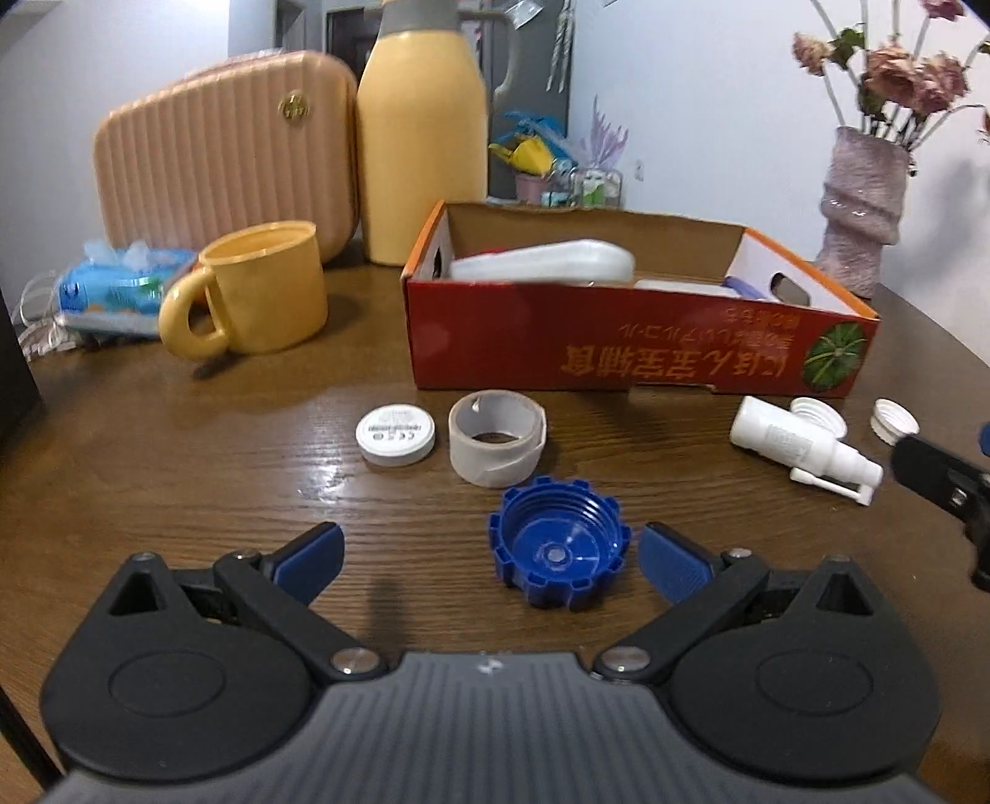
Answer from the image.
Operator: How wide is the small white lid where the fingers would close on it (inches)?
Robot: About 1.6 inches
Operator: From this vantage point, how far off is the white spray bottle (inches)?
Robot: About 8.1 inches
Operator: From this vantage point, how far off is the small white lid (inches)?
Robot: About 8.9 inches
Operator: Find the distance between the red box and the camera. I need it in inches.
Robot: About 10.0 inches
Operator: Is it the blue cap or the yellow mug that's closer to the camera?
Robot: The blue cap
